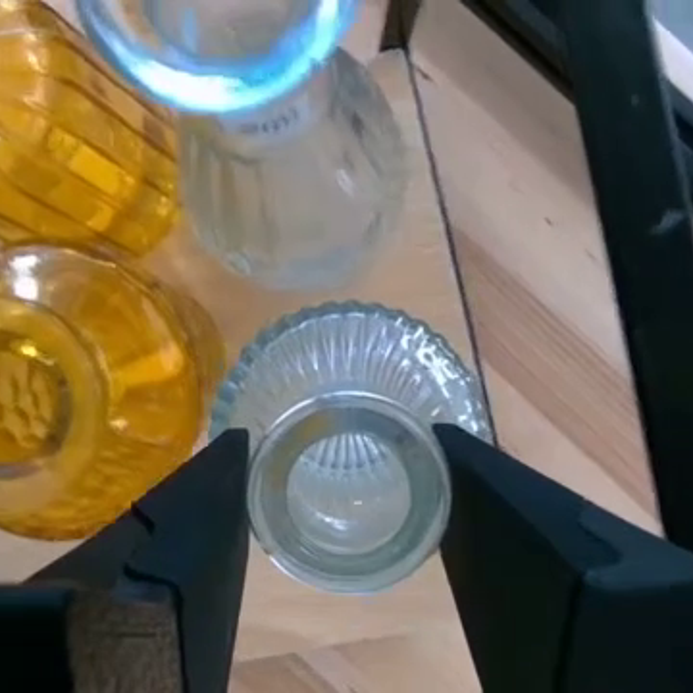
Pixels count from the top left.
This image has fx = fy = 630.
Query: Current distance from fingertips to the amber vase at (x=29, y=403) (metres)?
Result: 0.064 m
